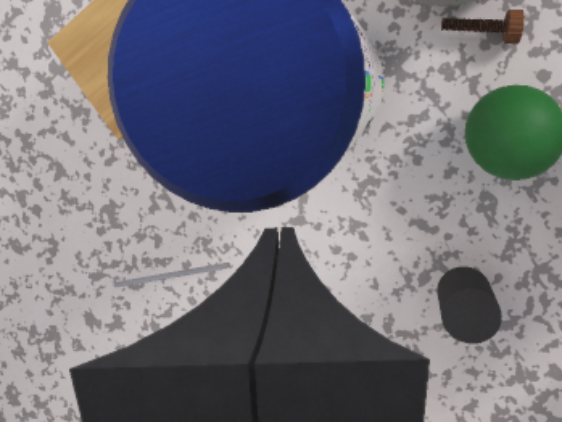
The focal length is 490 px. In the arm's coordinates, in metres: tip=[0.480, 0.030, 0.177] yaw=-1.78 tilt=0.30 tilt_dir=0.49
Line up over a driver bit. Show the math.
Driver bit: pixel (173, 274)
Where the gripper would land: (338, 170)
Gap right in the image ≈ -0.088 m
Gap up in the image ≈ -0.058 m
Image right, in the arm's axes = (cos(yaw), sin(yaw)) = (cos(-1.78), sin(-1.78)) = (-0.208, -0.978)
Image up, in the arm's axes = (-sin(yaw), cos(yaw)) = (0.978, -0.208)
Move = gap right × image right + gap up × image up = -0.088 × (-0.208, -0.978) + (-0.058) × (0.978, -0.208) = (-0.038, 0.098) m
New position = tip + move = (0.480, 0.030) + (-0.038, 0.098) = (0.442, 0.128) m
Length of the move = √((-0.038)² + 0.098²) = 0.105 m
Already lined up (within 0.02 m)? 0.105 ≥ 0.02, so no
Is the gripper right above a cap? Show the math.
Cap: pixel (467, 305)
Where the gripper would land: (338, 170)
Gap right in the image ≈ 0.059 m
Gap up in the image ≈ -0.054 m
Image right, in the arm's axes = (cos(yaw), sin(yaw)) = (cos(-1.78), sin(-1.78)) = (-0.208, -0.978)
Image up, in the arm's axes = (-sin(yaw), cos(yaw)) = (0.978, -0.208)
Move = gap right × image right + gap up × image up = 0.059 × (-0.208, -0.978) + (-0.054) × (0.978, -0.208) = (-0.065, -0.046) m
New position = tip + move = (0.480, 0.030) + (-0.065, -0.046) = (0.415, -0.016) m
Length of the move = √((-0.065)² + (-0.046)²) = 0.080 m
Lined up (within 0.02 m)? 0.080 ≥ 0.02, so no
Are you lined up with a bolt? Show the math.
Bolt: pixel (491, 26)
Where the gripper would land: (338, 170)
Gap right in the image ≈ 0.068 m
Gap up in the image ≈ 0.066 m
Image right, in the arm's axes = (cos(yaw), sin(yaw)) = (cos(-1.78), sin(-1.78)) = (-0.208, -0.978)
Image up, in the arm's axes = (-sin(yaw), cos(yaw)) = (0.978, -0.208)
Move = gap right × image right + gap up × image up = 0.068 × (-0.208, -0.978) + 0.066 × (0.978, -0.208) = (0.050, -0.080) m
New position = tip + move = (0.480, 0.030) + (0.050, -0.080) = (0.530, -0.050) m
Length of the move = √(0.050² + (-0.080)²) = 0.094 m
Lined up (within 0.02 m)? 0.094 ≥ 0.02, so no
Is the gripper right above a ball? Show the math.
Ball: pixel (516, 132)
Where the gripper would land: (338, 170)
Gap right in the image ≈ 0.073 m
Gap up in the image ≈ 0.023 m
Image right, in the arm's axes = (cos(yaw), sin(yaw)) = (cos(-1.78), sin(-1.78)) = (-0.208, -0.978)
Image up, in the arm's axes = (-sin(yaw), cos(yaw)) = (0.978, -0.208)
Move = gap right × image right + gap up × image up = 0.073 × (-0.208, -0.978) + 0.023 × (0.978, -0.208) = (0.007, -0.076) m
New position = tip + move = (0.480, 0.030) + (0.007, -0.076) = (0.487, -0.046) m
Length of the move = √(0.007² + (-0.076)²) = 0.076 m
Lined up (within 0.02 m)? 0.076 ≥ 0.02, so no
